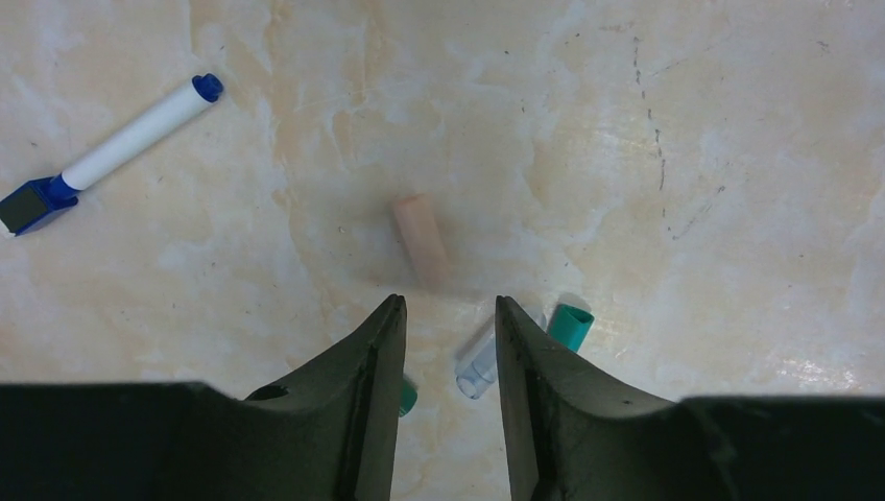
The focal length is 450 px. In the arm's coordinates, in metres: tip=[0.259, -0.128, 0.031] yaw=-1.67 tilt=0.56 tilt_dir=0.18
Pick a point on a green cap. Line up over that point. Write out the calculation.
Green cap: at (573, 320)
Going straight down, the gripper lands at: (460, 281)
Error right in the picture ~ 0.042 m
Error up in the picture ~ -0.010 m
Picture right, in the arm's axes = (cos(yaw), sin(yaw)) = (cos(-1.67), sin(-1.67)) = (-0.099, -0.995)
Picture up, in the arm's axes = (-sin(yaw), cos(yaw)) = (0.995, -0.099)
Move = error right * picture right + error up * picture up = 0.042 * (-0.099, -0.995) + (-0.010) * (0.995, -0.099) = (-0.014, -0.041) m
Target = tip + move = (0.259, -0.128) + (-0.014, -0.041) = (0.245, -0.169) m
Length of the move = sqrt((-0.014)**2 + (-0.041)**2) = 0.043 m
Already lined up (within 0.02 m)? 0.043 >= 0.02, so no
